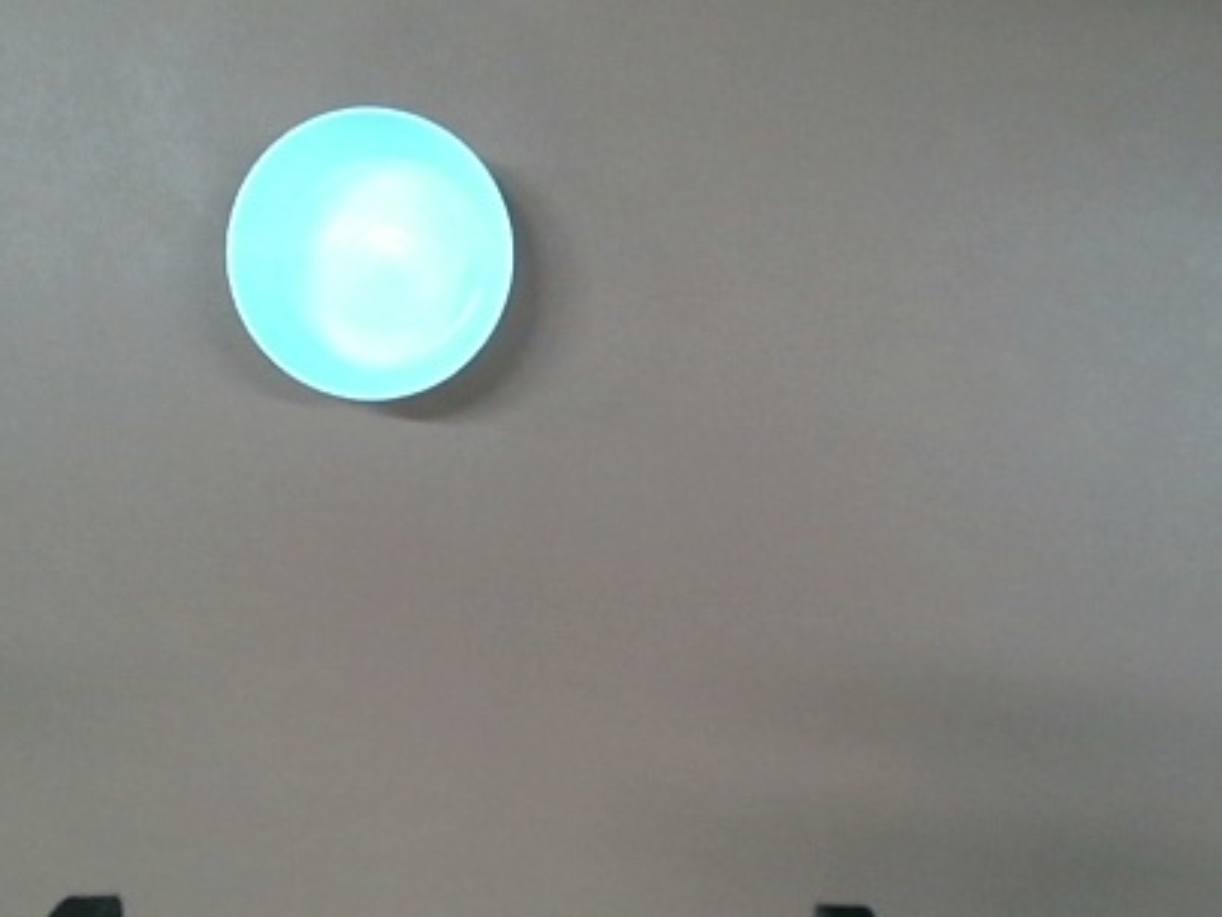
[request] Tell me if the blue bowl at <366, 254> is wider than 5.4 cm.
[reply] Yes.
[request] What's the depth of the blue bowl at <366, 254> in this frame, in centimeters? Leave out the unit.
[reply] 51.1
